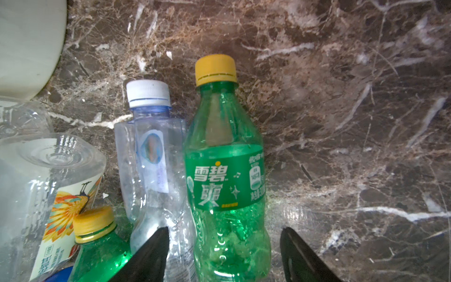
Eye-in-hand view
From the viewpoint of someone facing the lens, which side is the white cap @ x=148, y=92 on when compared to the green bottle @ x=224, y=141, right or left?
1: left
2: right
2: right
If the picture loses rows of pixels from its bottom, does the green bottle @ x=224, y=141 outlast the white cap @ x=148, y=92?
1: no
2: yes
1: no
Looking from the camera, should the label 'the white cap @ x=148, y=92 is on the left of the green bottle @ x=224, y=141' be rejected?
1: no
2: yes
1: no
